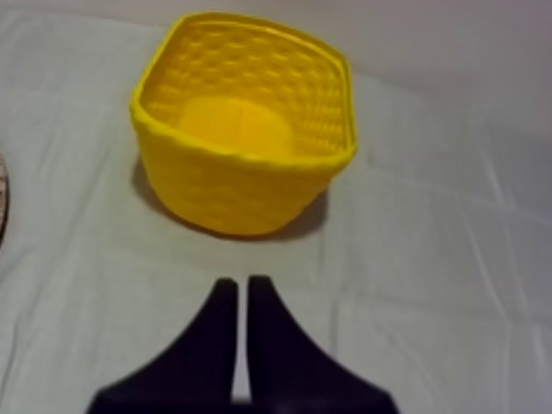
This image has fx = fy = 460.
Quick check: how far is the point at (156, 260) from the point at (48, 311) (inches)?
About 3.9 inches apart.
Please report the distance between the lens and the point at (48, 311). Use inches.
Estimated at 12.2 inches.
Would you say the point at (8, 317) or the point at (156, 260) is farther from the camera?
The point at (156, 260).
